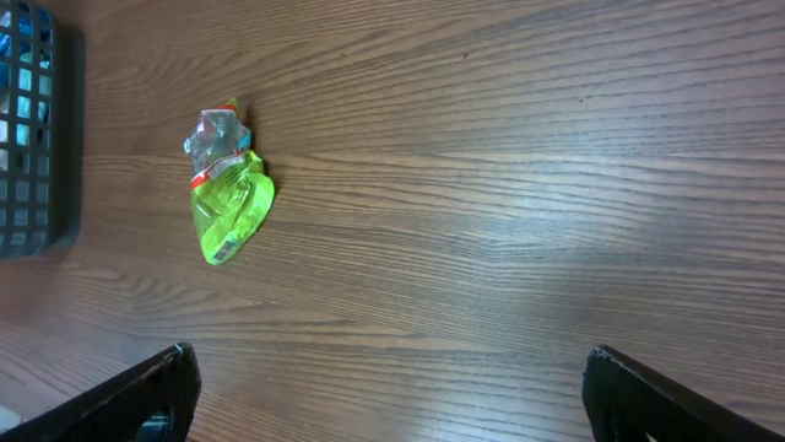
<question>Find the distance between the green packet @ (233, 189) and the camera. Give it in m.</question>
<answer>0.403 metres</answer>
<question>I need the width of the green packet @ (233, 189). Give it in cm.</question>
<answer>9.6 centimetres</answer>
